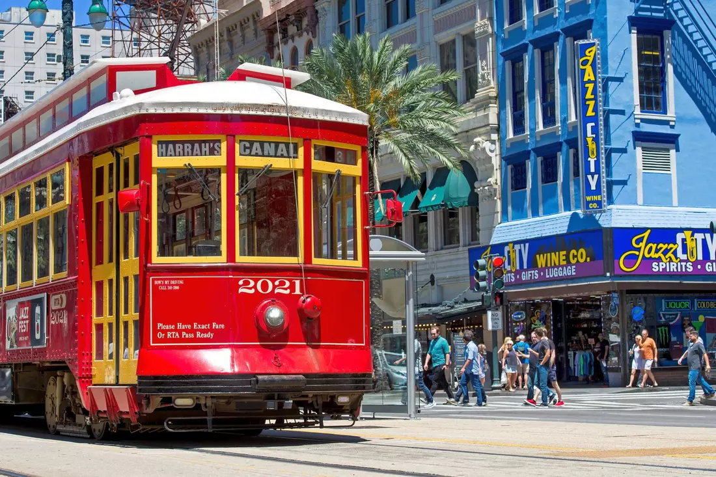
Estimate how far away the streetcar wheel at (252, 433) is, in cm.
1466.4
